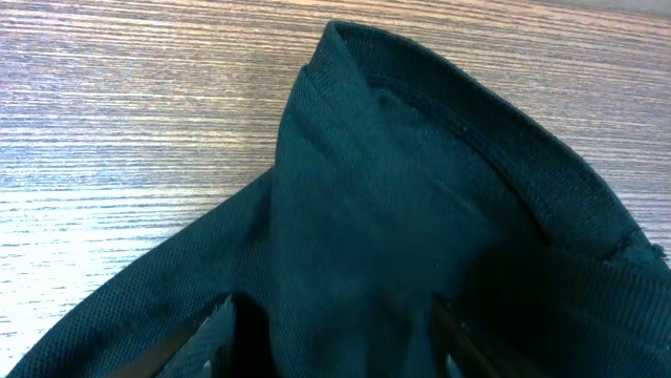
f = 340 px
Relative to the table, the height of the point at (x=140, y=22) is 0 cm.
